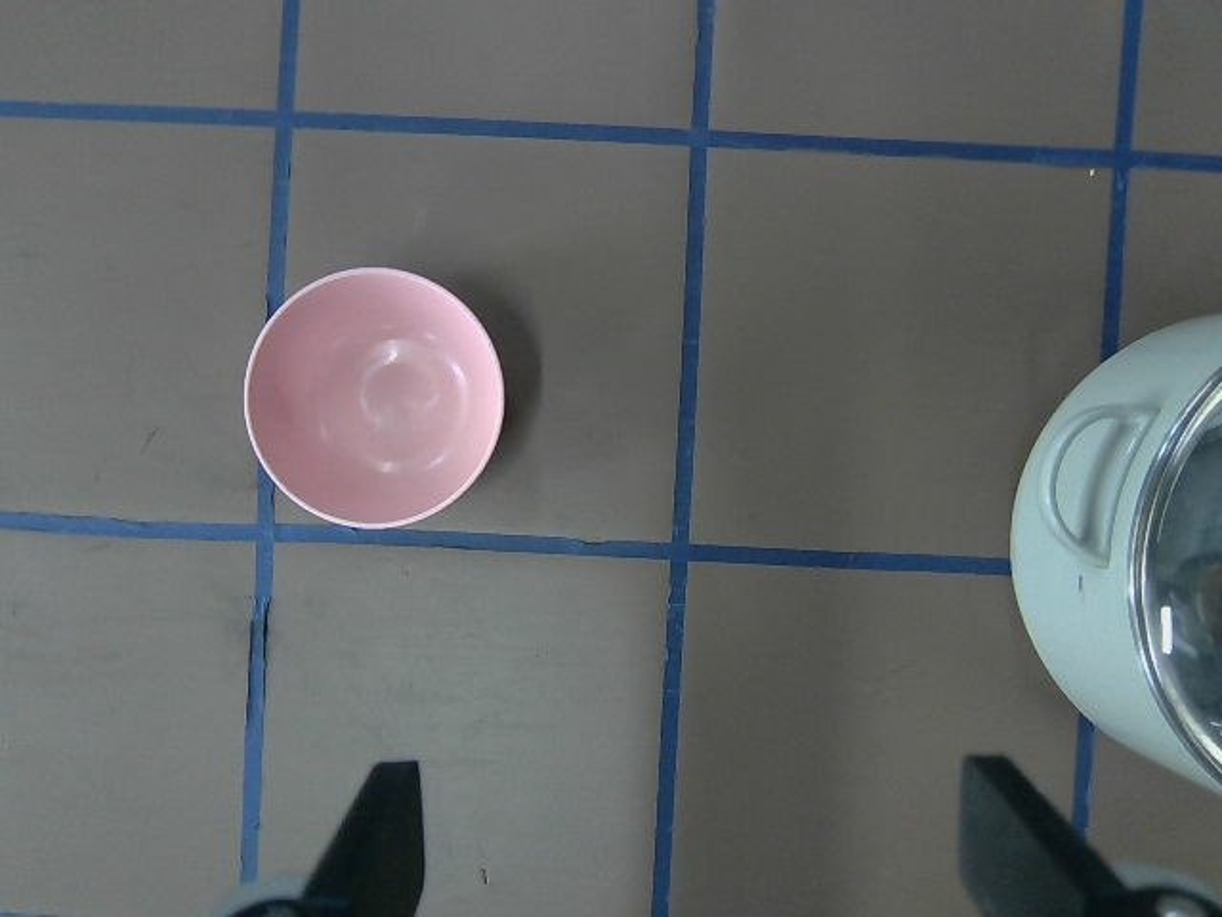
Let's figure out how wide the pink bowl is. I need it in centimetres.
13.3 cm
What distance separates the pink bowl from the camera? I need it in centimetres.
50.6 cm
